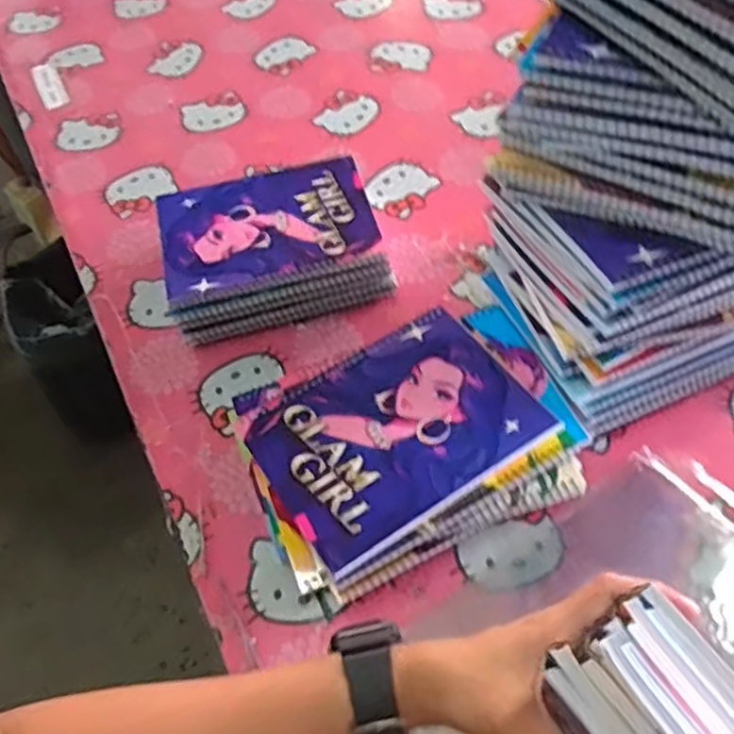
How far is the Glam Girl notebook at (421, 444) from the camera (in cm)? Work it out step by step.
Edge pixels: (287, 512), (500, 364)
Physical size: about 19.3 cm
Size in pixels = sqrt((500 - 287)^2 + (512 - 364)^2) = 259 px
Focal length: about 750 px
Distance from the camera = focal length * physical size / size in pixels = 750 * 19.3 / 259 = 55.9 cm
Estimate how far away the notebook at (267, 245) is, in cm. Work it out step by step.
Edge pixels: (162, 261), (371, 205)
Physical size: about 20.1 cm
Size in pixels = sqrt((371 - 162)^2 + (261 - 205)^2) = 216 px
Distance from the camera = focal length * physical size / size in pixels = 750 * 20.1 / 216 = 69.8 cm
